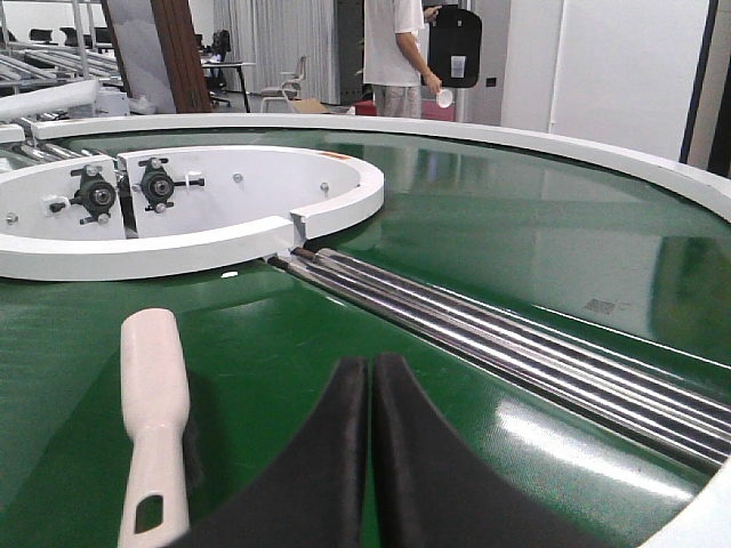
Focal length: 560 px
Question: Left/right offset of the broom with respect to the end effector, in inches? Leave out the unit. Count right as positive.
Answer: -4.7

Question: How far ahead of the fingertips is the broom, measured along the gripper's pointing direction, in inches? Leave out the unit.
Answer: 6.9

